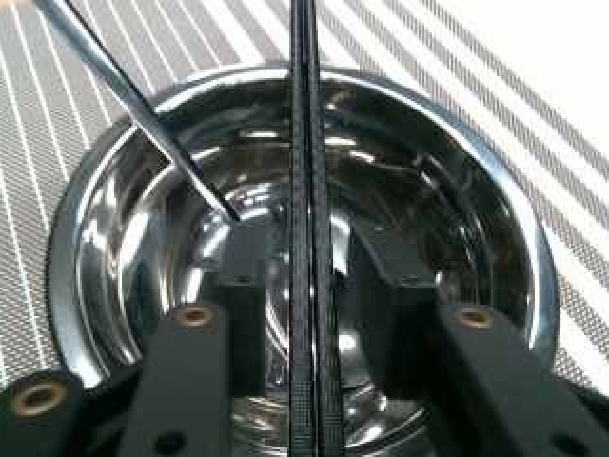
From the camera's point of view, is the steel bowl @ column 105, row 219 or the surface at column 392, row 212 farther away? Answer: The surface at column 392, row 212
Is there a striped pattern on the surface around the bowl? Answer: Yes, the surface around the bowl has stripes.
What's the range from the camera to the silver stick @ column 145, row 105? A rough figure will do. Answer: 13 cm
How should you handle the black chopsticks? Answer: Hold both chopsticks together with a steady, gentle grip so that they don't slip apart or roll.
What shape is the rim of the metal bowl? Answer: The rim of the bowl is round.
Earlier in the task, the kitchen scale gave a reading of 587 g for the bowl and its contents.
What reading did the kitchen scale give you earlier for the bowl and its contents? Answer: The kitchen scale read 587 g.
